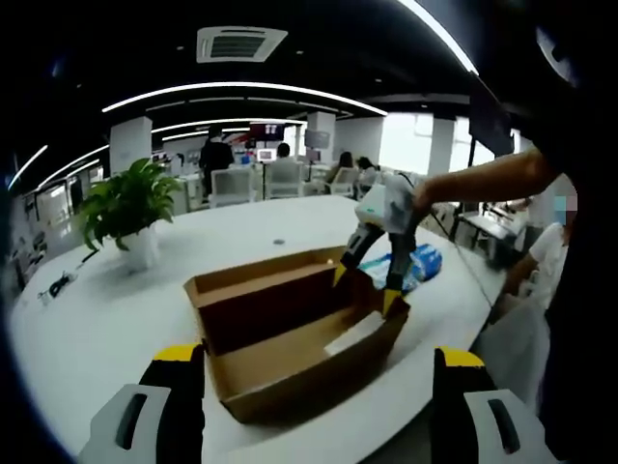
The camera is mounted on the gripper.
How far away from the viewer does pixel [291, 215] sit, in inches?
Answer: 37.0 in
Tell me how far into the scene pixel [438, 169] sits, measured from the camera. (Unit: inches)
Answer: 149.1 in
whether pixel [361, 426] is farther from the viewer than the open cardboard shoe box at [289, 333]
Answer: no
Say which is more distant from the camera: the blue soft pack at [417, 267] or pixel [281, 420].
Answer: the blue soft pack at [417, 267]
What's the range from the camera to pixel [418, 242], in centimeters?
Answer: 76.6 cm
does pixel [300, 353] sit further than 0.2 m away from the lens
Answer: yes
